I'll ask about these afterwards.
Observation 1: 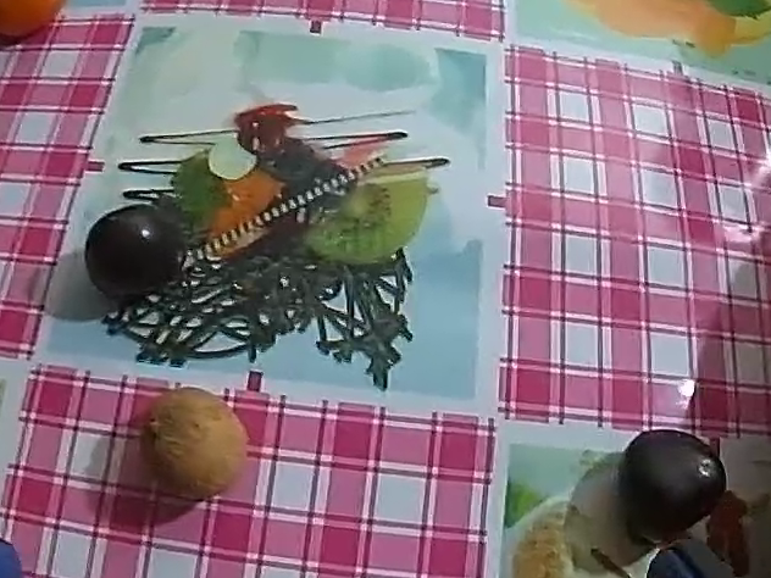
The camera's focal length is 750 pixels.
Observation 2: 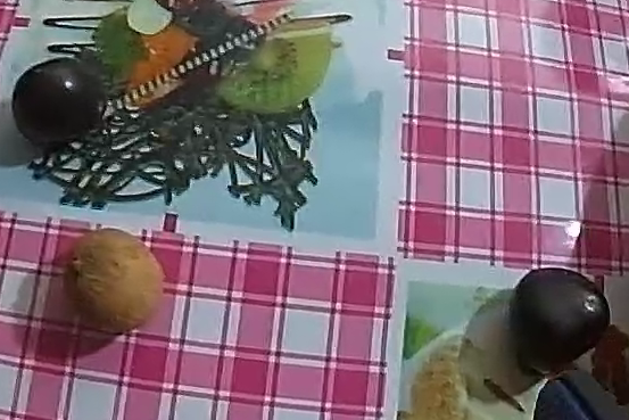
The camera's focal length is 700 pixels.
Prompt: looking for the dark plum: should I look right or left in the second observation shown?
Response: left

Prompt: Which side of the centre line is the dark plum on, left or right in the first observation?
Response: left

